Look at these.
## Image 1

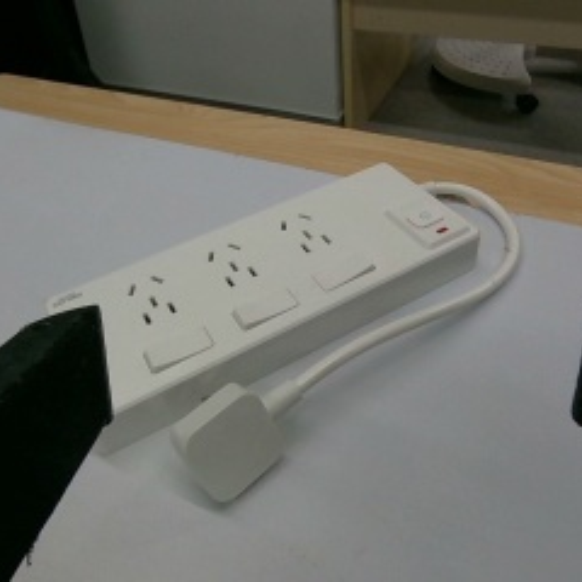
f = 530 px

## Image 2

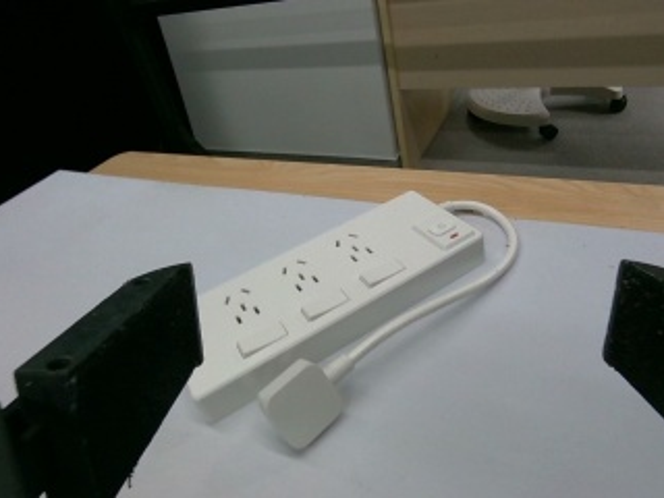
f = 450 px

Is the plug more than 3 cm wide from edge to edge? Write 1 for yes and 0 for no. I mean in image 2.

1

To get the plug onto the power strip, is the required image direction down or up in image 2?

Up.

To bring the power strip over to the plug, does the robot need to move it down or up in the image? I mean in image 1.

Down.

